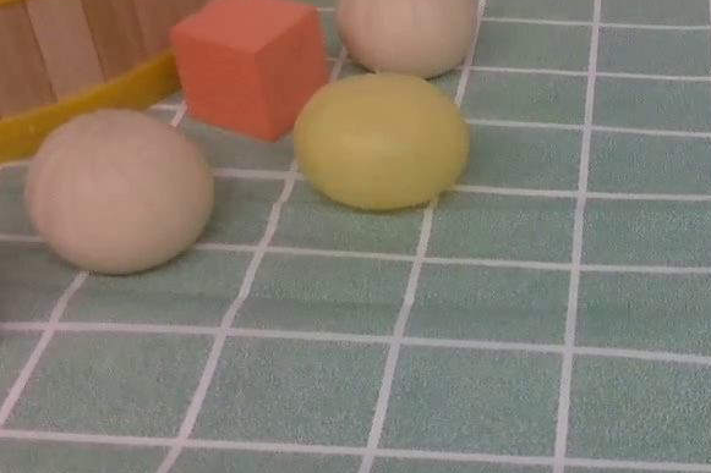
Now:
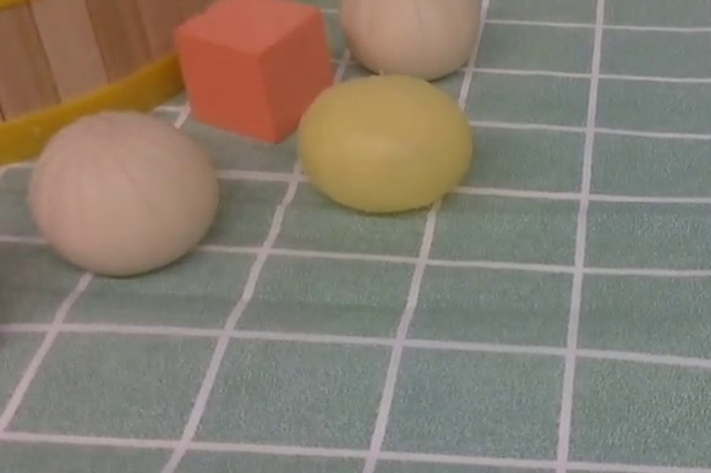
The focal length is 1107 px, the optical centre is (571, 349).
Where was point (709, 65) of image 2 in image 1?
[706, 63]
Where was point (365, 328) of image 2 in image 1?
[362, 325]
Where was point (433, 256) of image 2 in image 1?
[430, 253]
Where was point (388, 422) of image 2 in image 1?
[385, 419]
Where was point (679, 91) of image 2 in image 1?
[677, 88]
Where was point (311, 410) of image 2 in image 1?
[308, 407]
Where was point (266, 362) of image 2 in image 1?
[263, 359]
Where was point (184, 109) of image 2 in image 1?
[180, 107]
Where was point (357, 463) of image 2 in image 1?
[354, 460]
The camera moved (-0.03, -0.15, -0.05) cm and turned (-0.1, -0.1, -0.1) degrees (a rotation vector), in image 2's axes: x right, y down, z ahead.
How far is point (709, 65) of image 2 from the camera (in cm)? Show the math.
Same point in image 1: (706, 63)
Lens distortion: small
Without the rotation = (706, 63) rotated by (0.1, 0.1, 0.1) degrees = (709, 61)
Shift in y = 61 - 65 = -4 px, too small to triangulate
Estimated depth: about 41.4 cm
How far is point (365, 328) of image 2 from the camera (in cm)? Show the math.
Same point in image 1: (362, 325)
Lens distortion: small
Without the rotation = (362, 325) rotated by (0.1, 0.1, 0.1) degrees = (364, 323)
Shift in y = 323 - 328 = -5 px, too small to triangulate
Estimated depth: about 32.3 cm
